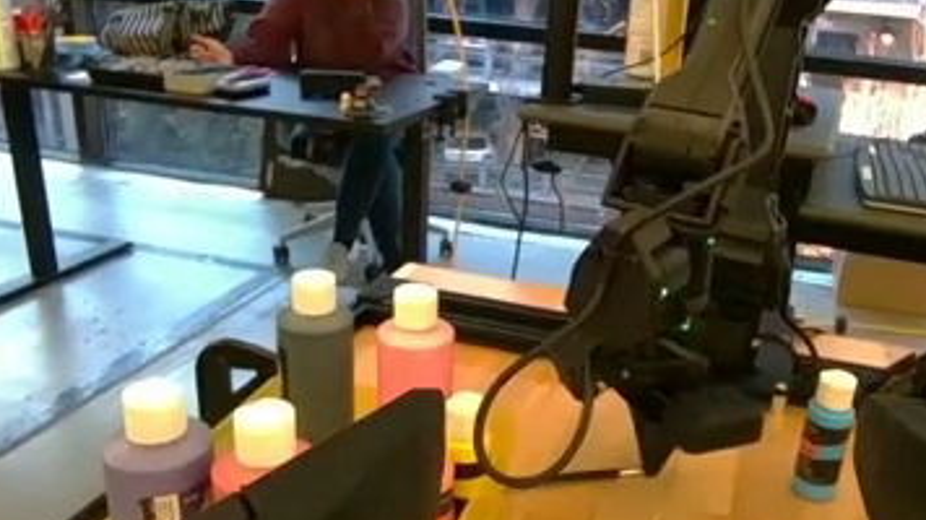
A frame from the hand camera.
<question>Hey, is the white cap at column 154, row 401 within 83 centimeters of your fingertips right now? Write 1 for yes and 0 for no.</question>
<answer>1</answer>
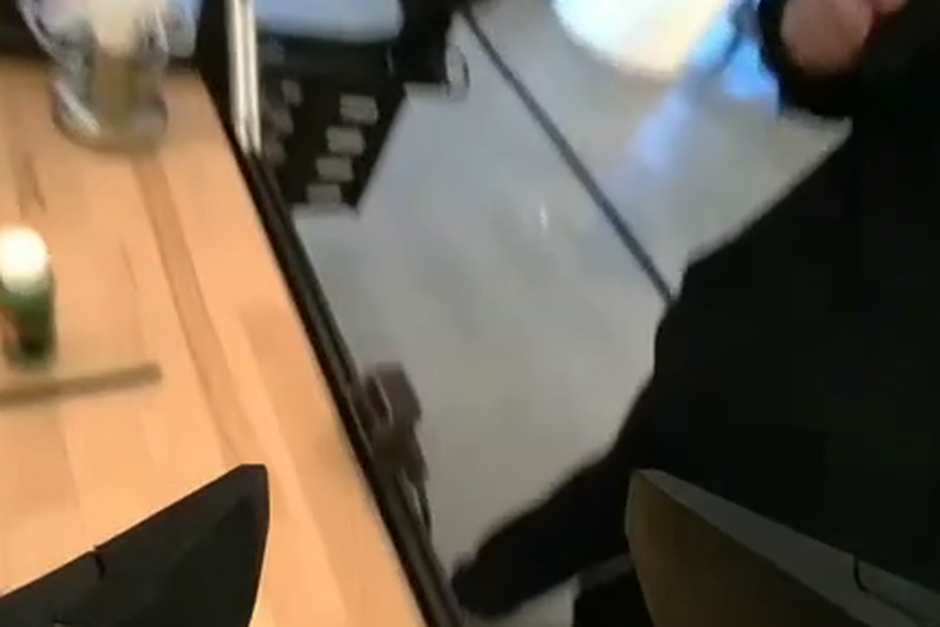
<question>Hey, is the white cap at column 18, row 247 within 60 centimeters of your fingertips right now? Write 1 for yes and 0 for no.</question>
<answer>1</answer>
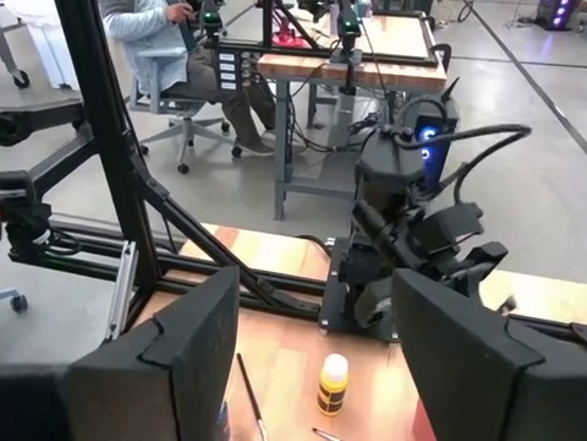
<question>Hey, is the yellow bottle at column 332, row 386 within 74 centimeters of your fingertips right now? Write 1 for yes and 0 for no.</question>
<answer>1</answer>
